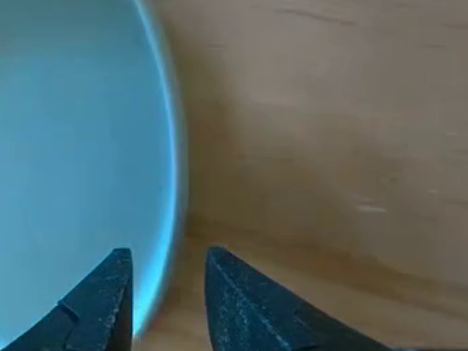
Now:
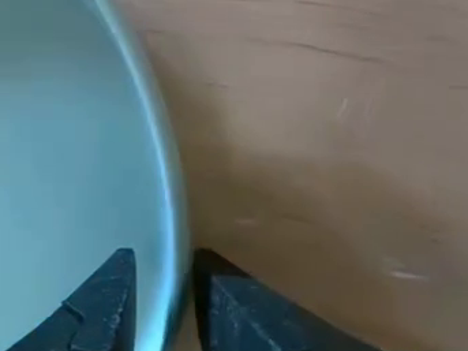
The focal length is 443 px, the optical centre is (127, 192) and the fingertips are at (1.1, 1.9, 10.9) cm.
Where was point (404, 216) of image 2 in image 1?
[372, 158]
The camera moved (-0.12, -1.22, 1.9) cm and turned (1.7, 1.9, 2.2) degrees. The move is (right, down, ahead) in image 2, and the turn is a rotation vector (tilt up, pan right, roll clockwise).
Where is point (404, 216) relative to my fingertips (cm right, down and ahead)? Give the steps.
In image 1: (372, 158)
Lens distortion: small
With the camera's turn undone = (372, 158) rotated by (-1.7, -1.9, -2.2) degrees = (351, 163)
Shift in x = 351 - 404 = -53 px
Pixels from centre = 351 - 127 = 224 px
Depth = (focal length * move right - pixels from centre * move ahead) / shift = (443 * (-0.12) - 224 * 1.9) / (-53) = (-53.16 - 425.6) / (-53) = -478.76 / (-53) = 9.0 cm
Right of the camera = (x - centre x) * depth / focal length = (404 - 127) * 9.0 / 443 = 5.6 cm
Down from the camera = (y - centre y) * depth / focal length = (216 - 192) * 9.0 / 443 = 0.5 cm
From the fingertips = (right, down, depth) - fingertips = (5.6, 0.5, 9.0) - (1.1, 1.9, 10.9) = (4.5, -1.4, -1.9) cm
Between the fingers? no
